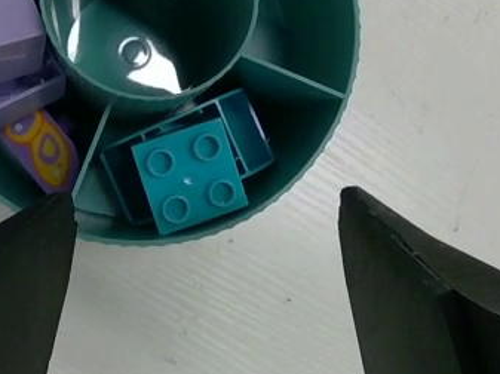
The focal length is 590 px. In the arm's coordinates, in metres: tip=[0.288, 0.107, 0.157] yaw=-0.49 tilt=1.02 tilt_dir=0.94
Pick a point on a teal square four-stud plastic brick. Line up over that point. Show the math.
Teal square four-stud plastic brick: at (189, 174)
Spot straight below the gripper: (182, 203)
Error right in the picture ≈ 0.002 m
Error up in the picture ≈ 0.010 m
Picture right, in the arm's axes = (cos(yaw), sin(yaw)) = (cos(-0.49), sin(-0.49)) = (0.882, -0.471)
Picture up, in the arm's axes = (-sin(yaw), cos(yaw)) = (0.471, 0.882)
Move = error right · picture right + error up · picture up = 0.002 · (0.882, -0.471) + 0.010 · (0.471, 0.882) = (0.006, 0.008) m
Target = tip + move = (0.288, 0.107) + (0.006, 0.008) = (0.294, 0.115) m
Distance to move = √(0.006² + 0.008²) = 0.010 m
Already lined up (within 0.02 m)? 0.010 < 0.02, so yes
